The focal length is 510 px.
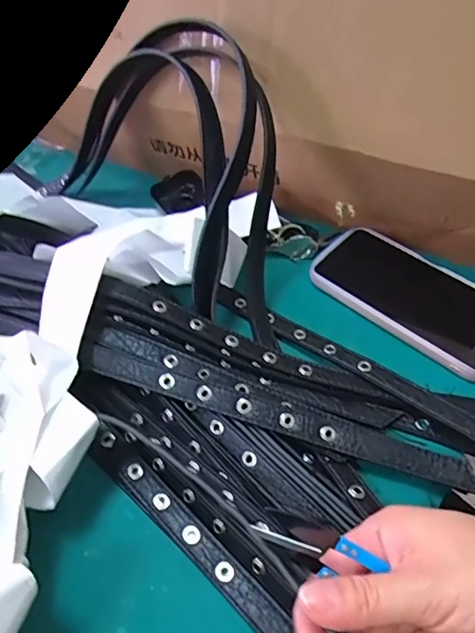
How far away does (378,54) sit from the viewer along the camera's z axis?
1.341ft

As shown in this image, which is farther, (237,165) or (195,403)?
(237,165)

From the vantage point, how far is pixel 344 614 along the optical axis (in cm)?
20.3

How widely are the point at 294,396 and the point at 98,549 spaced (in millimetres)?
164

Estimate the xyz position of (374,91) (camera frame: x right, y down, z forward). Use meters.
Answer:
(0.113, -0.186, 0.420)

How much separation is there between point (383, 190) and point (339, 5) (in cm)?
14.6

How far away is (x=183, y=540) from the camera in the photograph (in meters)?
0.316

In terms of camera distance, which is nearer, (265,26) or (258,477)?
(258,477)

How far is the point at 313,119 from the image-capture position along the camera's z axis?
40.8 centimetres

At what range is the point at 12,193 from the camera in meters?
0.533

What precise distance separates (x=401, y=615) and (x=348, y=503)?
11.1 centimetres

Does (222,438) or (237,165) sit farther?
(237,165)

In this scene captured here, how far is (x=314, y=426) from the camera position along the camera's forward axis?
1.126 feet

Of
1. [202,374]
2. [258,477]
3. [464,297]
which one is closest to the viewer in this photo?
[258,477]

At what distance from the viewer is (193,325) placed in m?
0.378

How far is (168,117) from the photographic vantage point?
1.554 feet

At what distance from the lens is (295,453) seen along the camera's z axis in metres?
0.339

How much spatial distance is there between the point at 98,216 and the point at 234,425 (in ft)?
0.750

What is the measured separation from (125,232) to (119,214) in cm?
2.4

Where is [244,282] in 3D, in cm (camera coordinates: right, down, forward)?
(0.6, -2.9, 44.1)

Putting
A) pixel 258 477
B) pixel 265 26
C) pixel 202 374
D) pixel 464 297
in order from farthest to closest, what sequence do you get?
pixel 464 297
pixel 265 26
pixel 202 374
pixel 258 477

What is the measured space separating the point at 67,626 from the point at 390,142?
410 mm

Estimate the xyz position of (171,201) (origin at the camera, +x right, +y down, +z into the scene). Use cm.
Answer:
(-6.6, -11.6, 51.4)
